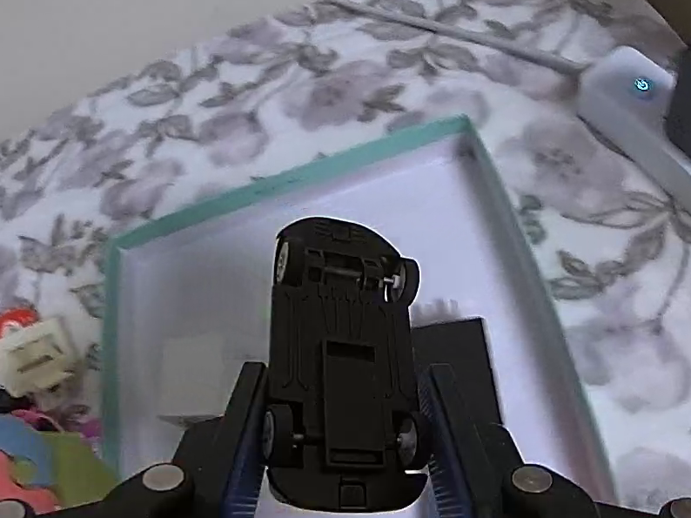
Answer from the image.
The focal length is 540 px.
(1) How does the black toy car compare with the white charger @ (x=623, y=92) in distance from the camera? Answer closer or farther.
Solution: Closer.
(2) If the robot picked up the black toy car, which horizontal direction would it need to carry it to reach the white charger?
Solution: Right.
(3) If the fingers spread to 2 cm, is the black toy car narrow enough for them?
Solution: No.
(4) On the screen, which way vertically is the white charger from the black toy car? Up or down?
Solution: Up.
